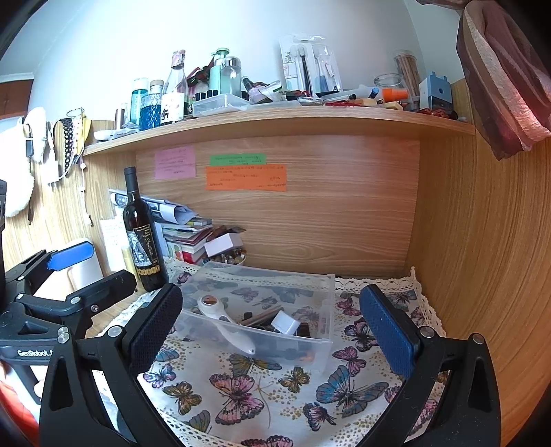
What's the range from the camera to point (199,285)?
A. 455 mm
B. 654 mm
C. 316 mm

A

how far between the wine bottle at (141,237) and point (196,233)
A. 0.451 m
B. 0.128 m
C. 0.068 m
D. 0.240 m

B

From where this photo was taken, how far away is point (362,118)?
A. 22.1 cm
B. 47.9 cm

A

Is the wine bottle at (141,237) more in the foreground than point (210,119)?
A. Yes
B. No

B

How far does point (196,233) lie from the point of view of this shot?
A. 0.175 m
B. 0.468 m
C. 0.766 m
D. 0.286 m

B

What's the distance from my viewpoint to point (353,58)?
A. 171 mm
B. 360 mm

B

